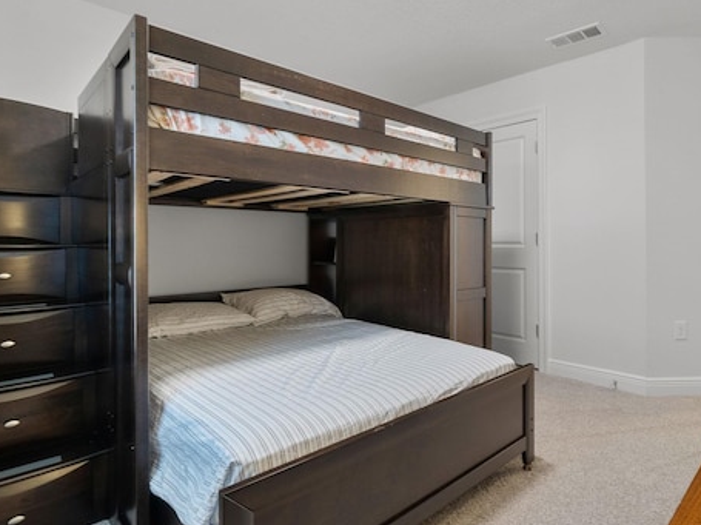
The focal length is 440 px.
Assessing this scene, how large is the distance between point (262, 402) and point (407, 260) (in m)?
1.63

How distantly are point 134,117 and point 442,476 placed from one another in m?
1.66

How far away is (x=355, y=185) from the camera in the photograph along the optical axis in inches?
79.4

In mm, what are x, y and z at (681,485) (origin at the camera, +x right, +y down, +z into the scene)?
(1452, 975, 1829)

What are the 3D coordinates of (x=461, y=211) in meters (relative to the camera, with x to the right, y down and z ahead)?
(0.70, -0.32, 2.68)

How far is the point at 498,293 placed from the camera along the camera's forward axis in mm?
3807

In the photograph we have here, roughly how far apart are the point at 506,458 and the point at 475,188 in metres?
1.56

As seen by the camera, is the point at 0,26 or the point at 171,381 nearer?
the point at 171,381

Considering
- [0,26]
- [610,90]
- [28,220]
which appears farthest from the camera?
[610,90]

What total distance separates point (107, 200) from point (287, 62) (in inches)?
87.1

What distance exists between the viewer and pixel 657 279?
2.86 metres

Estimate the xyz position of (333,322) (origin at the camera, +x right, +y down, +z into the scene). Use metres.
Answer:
(-0.09, 0.39, 2.98)

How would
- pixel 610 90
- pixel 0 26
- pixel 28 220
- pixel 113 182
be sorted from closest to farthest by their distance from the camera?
pixel 113 182
pixel 28 220
pixel 0 26
pixel 610 90

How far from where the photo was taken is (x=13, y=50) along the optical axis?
8.07ft

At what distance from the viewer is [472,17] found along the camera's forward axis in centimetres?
261

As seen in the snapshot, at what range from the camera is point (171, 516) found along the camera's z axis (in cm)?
152

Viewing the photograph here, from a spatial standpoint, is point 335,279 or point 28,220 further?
point 335,279

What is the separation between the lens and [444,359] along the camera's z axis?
199 cm

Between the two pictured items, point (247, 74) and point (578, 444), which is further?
point (578, 444)

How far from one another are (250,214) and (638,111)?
295cm

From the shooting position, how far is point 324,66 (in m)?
3.50

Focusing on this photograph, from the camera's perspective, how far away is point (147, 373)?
1514mm

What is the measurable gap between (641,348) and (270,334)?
2510mm
